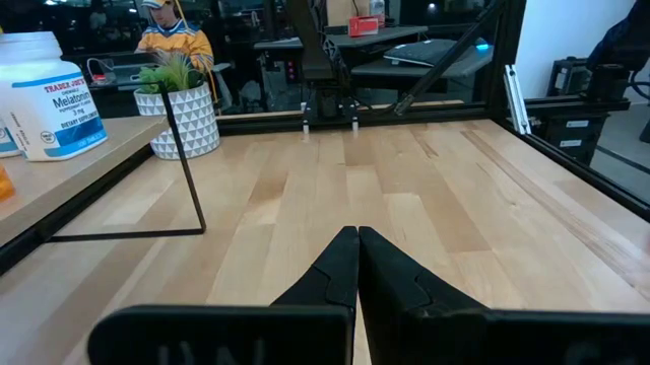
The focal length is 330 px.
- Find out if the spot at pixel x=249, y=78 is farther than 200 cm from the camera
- Yes
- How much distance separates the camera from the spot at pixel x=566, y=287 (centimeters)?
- Roughly 28.8 cm
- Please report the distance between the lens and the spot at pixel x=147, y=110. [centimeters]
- Roughly 58.4 cm
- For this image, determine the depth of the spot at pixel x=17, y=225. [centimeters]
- Roughly 17.2 cm
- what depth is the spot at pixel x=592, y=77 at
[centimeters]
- Roughly 71.2 cm
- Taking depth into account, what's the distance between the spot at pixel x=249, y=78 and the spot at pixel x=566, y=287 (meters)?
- Roughly 2.904 m
